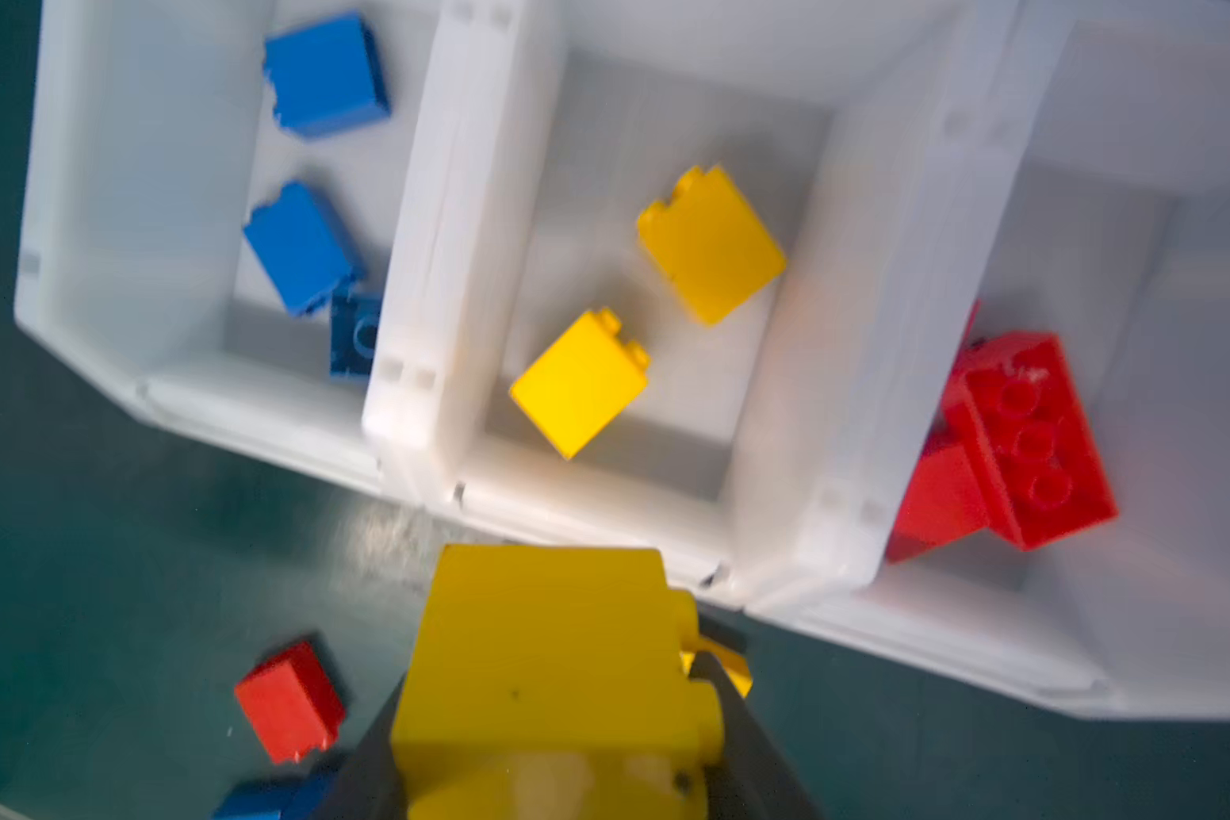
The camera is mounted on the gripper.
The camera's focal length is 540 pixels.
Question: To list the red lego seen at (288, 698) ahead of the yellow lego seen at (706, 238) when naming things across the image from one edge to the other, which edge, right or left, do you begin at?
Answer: left

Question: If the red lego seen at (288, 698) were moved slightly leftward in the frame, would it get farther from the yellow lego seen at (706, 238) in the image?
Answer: yes

